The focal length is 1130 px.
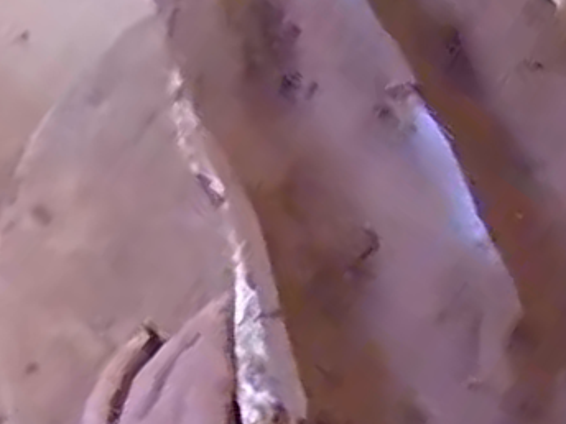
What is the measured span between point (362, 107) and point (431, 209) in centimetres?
6.1

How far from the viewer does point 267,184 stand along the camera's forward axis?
1.745 feet

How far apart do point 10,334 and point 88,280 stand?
44 mm

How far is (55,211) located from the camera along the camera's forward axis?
0.590 metres

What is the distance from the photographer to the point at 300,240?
0.522 meters

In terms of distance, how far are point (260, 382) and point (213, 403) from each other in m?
0.022

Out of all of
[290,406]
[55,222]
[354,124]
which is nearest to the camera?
[290,406]

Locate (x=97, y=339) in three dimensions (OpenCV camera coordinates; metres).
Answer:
(-0.087, 0.061, 0.544)

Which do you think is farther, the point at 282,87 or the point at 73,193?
the point at 73,193

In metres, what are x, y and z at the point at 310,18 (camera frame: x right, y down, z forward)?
(0.013, -0.091, 0.541)

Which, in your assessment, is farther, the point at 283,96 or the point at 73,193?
the point at 73,193

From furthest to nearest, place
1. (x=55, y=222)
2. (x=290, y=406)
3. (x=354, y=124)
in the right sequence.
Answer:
(x=55, y=222) > (x=354, y=124) > (x=290, y=406)

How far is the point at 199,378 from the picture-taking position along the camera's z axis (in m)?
0.487

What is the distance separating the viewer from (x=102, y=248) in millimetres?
579

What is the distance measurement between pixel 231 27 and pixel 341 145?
0.078 meters

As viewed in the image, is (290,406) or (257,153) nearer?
(290,406)

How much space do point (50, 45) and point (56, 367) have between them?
1.654ft

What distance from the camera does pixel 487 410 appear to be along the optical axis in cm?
47.9

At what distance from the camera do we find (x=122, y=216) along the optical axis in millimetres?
588

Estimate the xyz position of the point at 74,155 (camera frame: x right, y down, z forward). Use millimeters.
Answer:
(-107, -29, 605)

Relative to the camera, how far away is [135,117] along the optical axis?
61.0cm

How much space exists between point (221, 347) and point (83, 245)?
0.388 feet

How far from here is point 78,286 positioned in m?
0.567
